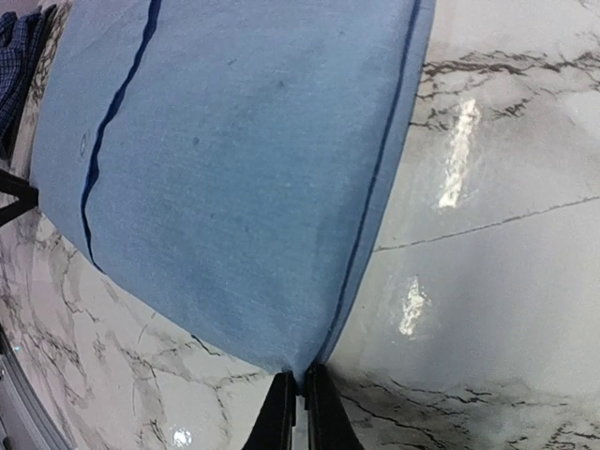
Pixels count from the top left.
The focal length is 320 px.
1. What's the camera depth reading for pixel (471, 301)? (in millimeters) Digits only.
77
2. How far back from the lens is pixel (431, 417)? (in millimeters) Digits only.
78
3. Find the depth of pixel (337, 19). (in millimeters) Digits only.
94
